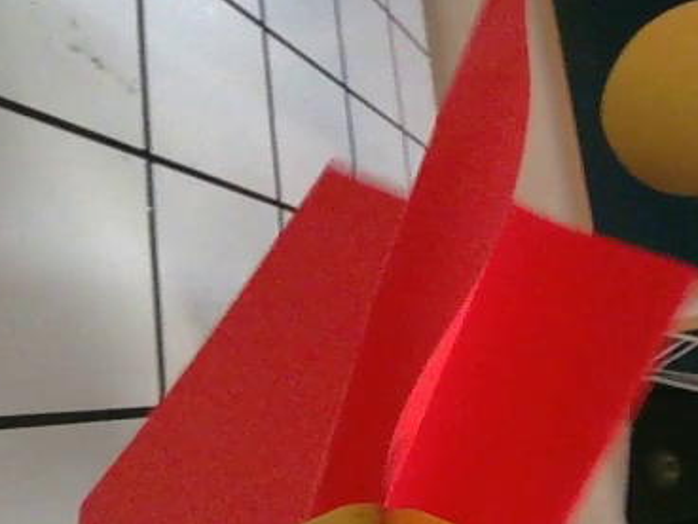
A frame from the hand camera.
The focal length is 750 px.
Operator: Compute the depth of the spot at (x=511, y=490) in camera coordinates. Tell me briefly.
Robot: The z-distance from the camera to the spot at (x=511, y=490) is 5.2 in.
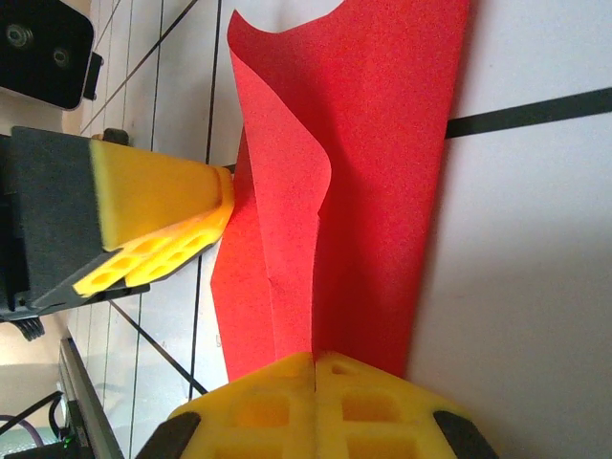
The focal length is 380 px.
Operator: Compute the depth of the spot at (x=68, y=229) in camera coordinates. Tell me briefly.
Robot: The z-distance from the camera to the spot at (x=68, y=229) is 4.5 in.
